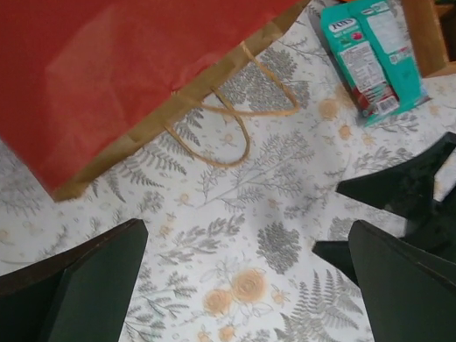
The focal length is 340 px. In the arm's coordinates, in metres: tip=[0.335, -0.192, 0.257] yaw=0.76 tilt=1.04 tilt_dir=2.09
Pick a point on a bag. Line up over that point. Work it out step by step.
Bag: pixel (92, 57)
Where the gripper would land: (168, 224)
Gap right in the picture ≈ -0.075 m
Gap up in the picture ≈ 0.120 m
Picture right, in the arm's axes = (cos(yaw), sin(yaw)) = (cos(0.76), sin(0.76)) = (0.725, 0.689)
Picture up, in the arm's axes = (-sin(yaw), cos(yaw)) = (-0.689, 0.725)
Move = gap right * picture right + gap up * picture up = -0.075 * (0.725, 0.689) + 0.120 * (-0.689, 0.725) = (-0.137, 0.035) m
Goal = tip + move = (0.335, -0.192) + (-0.137, 0.035) = (0.198, -0.157) m
Length of the move = sqrt((-0.137)^2 + 0.035^2) = 0.141 m
Lined up already (within 0.02 m)? 0.141 >= 0.02, so no
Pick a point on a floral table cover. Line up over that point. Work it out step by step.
Floral table cover: pixel (236, 307)
Where the gripper would land: (168, 224)
Gap right in the picture ≈ 0.080 m
Gap up in the picture ≈ -0.096 m
Picture right, in the arm's axes = (cos(yaw), sin(yaw)) = (cos(0.76), sin(0.76)) = (0.725, 0.689)
Picture up, in the arm's axes = (-sin(yaw), cos(yaw)) = (-0.689, 0.725)
Move = gap right * picture right + gap up * picture up = 0.080 * (0.725, 0.689) + (-0.096) * (-0.689, 0.725) = (0.124, -0.014) m
Goal = tip + move = (0.335, -0.192) + (0.124, -0.014) = (0.459, -0.206) m
Length of the move = sqrt(0.124^2 + (-0.014)^2) = 0.125 m
Lined up already (within 0.02 m)? 0.125 >= 0.02, so no
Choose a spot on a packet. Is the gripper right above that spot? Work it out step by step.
Packet: pixel (370, 50)
Where the gripper would land: (168, 224)
Gap right in the picture ≈ 0.259 m
Gap up in the picture ≈ 0.234 m
Picture right, in the arm's axes = (cos(yaw), sin(yaw)) = (cos(0.76), sin(0.76)) = (0.725, 0.689)
Picture up, in the arm's axes = (-sin(yaw), cos(yaw)) = (-0.689, 0.725)
Move = gap right * picture right + gap up * picture up = 0.259 * (0.725, 0.689) + 0.234 * (-0.689, 0.725) = (0.027, 0.348) m
Goal = tip + move = (0.335, -0.192) + (0.027, 0.348) = (0.362, 0.156) m
Length of the move = sqrt(0.027^2 + 0.348^2) = 0.349 m
Lined up (within 0.02 m)? 0.349 >= 0.02, so no
